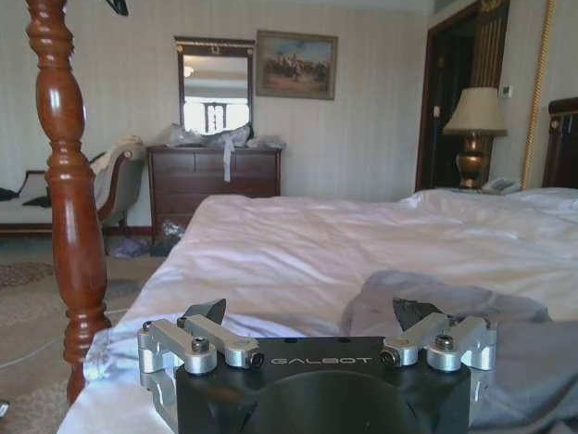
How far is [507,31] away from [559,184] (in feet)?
4.157

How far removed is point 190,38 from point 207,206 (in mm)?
2510

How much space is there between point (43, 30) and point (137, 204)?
325.8 centimetres

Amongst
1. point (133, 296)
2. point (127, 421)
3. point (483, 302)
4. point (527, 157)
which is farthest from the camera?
point (527, 157)

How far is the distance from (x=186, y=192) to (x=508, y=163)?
261.3cm

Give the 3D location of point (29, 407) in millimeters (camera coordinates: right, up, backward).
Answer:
(-894, -655, -1244)

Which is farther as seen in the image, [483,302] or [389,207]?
[389,207]

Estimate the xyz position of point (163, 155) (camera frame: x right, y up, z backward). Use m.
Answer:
(-1.094, 0.537, -3.192)

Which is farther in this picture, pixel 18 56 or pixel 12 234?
pixel 18 56

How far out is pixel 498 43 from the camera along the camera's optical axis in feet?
9.042

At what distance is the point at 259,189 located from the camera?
3369 mm

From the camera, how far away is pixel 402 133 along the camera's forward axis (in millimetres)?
3985

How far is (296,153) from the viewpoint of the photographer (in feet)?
12.648

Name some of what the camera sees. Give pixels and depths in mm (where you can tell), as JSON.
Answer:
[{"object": "bed post", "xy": [72, 209], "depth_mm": 730}, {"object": "garment", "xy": [438, 299]}]

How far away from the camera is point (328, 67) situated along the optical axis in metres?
3.735

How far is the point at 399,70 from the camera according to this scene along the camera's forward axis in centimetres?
385.8

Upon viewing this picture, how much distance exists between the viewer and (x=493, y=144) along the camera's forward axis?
2.844m

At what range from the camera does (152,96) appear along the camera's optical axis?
3548 mm
